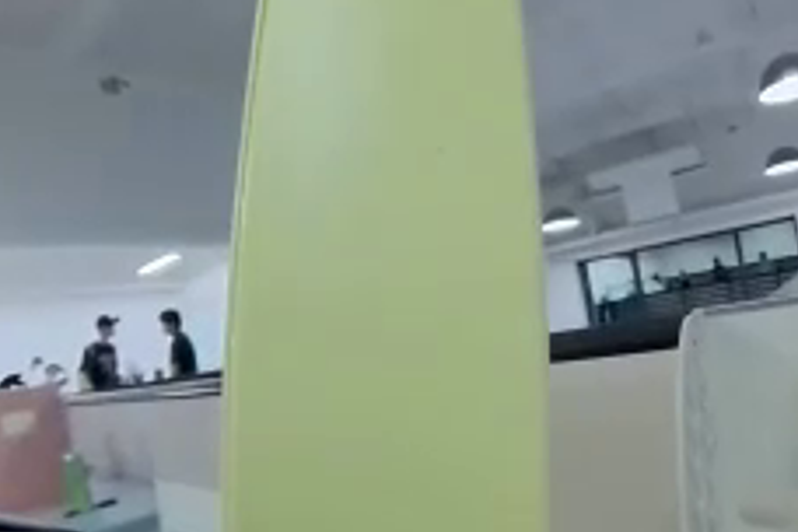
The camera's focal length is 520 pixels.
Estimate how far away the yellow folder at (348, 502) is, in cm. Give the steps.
Physical size: about 4.7 cm
Edge pixels: (225, 502), (547, 502)
Apparent size = 547 - 225 = 322 px
Depth = focal length * physical size / apparent size = 520 * 4.7 / 322 = 7.6 cm
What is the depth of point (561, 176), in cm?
641.4
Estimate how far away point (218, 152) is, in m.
4.23
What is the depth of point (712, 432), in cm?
29.0
